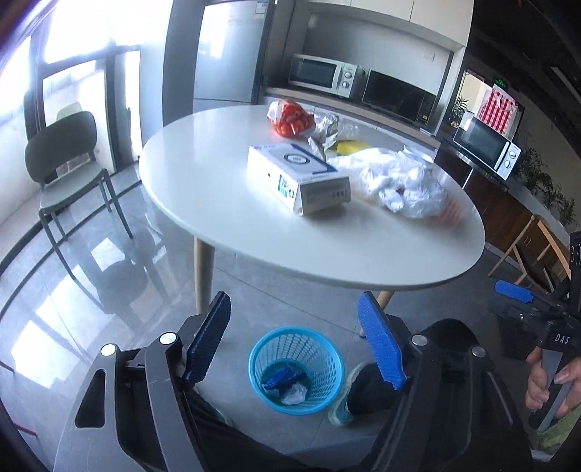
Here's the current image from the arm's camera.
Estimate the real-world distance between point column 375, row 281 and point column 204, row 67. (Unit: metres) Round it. ~1.83 m
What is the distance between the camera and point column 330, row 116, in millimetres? Depth: 462 mm.
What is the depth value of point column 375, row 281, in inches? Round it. I'd say 7 in.
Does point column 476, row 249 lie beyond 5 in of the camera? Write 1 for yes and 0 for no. 1
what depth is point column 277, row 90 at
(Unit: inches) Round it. Roughly 51 in from the viewpoint.
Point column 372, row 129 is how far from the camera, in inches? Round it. 28 in, roughly.
